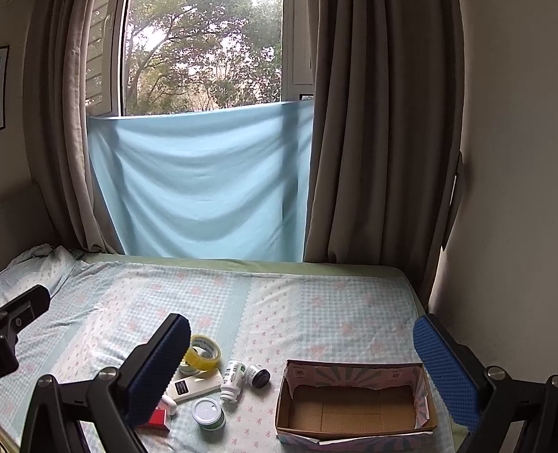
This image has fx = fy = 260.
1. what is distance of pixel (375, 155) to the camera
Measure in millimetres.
It's roughly 870 mm from the lens.
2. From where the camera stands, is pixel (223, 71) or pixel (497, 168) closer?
Pixel (497, 168) is closer to the camera.
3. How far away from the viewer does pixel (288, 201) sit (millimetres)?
Roughly 1200 mm from the viewpoint.
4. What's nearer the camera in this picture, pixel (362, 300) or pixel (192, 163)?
It's pixel (362, 300).
